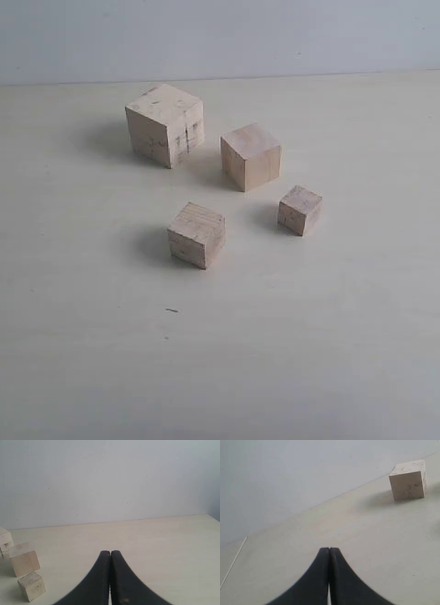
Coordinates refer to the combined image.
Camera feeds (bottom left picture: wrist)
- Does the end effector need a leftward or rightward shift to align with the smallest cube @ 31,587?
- Left.
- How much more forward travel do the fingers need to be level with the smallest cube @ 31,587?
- ~18.5 cm.
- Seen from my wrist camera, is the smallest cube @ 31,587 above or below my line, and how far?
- 19.2 cm down.
